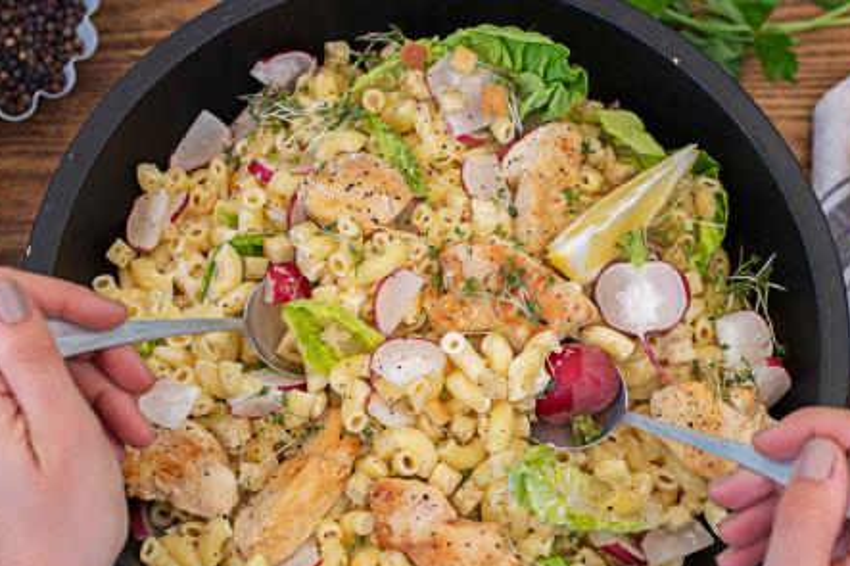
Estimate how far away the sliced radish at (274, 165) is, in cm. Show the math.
Edges: (247, 170), (315, 161)
Physical size ≈ 2.5 cm
Size in pixels = √((315 − 247)² + (170 − 161)²) = 69 px
Focal length ≈ 1620 px
Distance = focal length × physical size / size in pixels = 1620 × 2.5 / 69 = 58.7 cm
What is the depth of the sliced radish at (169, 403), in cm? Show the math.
Edges: (181, 382), (158, 426)
Physical size ≈ 1.7 cm
Size in pixels = √((181 − 158)² + (426 − 382)²) = 50 px
Distance = focal length × physical size / size in pixels = 1620 × 1.7 / 50 = 55.1 cm
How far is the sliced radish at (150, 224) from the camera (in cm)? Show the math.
Edges: (164, 188), (138, 251)
Physical size ≈ 2.5 cm
Size in pixels = √((164 − 138)² + (251 − 188)²) = 68 px
Distance = focal length × physical size / size in pixels = 1620 × 2.5 / 68 = 59.6 cm
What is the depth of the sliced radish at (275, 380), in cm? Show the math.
Edges: (244, 373), (306, 385)
Physical size ≈ 2.3 cm
Size in pixels = √((306 − 244)² + (385 − 373)²) = 63 px
Distance = focal length × physical size / size in pixels = 1620 × 2.3 / 63 = 59.1 cm
